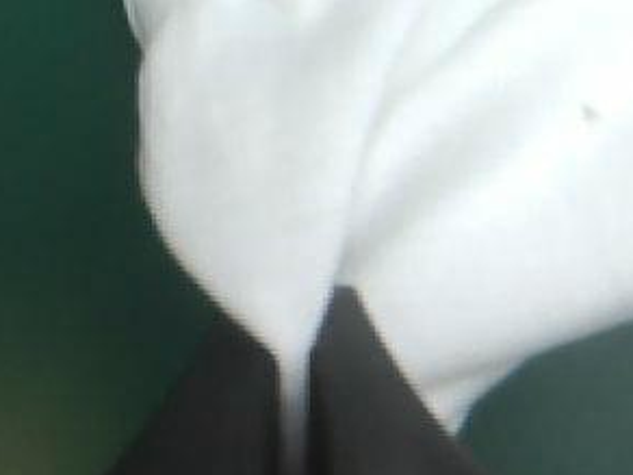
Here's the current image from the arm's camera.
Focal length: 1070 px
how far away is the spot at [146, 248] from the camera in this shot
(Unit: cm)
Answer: Around 27 centimeters.
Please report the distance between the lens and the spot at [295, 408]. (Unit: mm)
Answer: It's 108 millimeters away.
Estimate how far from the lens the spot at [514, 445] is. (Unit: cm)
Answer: Maybe 26 centimeters.
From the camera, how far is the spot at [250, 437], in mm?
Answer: Its depth is about 89 millimeters.
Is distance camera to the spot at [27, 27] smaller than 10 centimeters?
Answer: Nope.
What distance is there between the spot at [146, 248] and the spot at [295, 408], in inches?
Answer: It comes to 6 inches.
